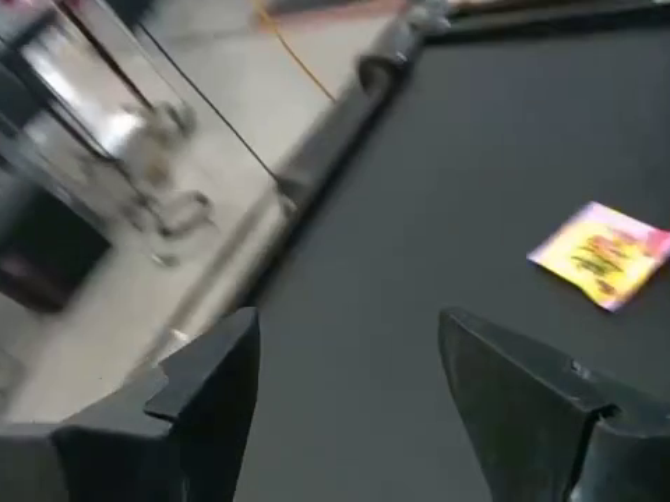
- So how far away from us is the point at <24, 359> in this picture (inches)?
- 82.9 inches.
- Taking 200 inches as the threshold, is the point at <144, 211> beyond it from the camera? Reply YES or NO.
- NO.
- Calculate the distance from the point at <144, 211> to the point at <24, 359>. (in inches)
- 37.8 inches.
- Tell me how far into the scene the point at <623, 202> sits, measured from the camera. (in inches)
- 16.3 inches.
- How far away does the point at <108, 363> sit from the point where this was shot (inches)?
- 72.4 inches.
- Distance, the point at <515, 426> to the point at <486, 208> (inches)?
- 16.6 inches.
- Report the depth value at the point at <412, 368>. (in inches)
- 15.6 inches.
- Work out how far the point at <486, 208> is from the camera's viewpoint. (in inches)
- 18.6 inches.
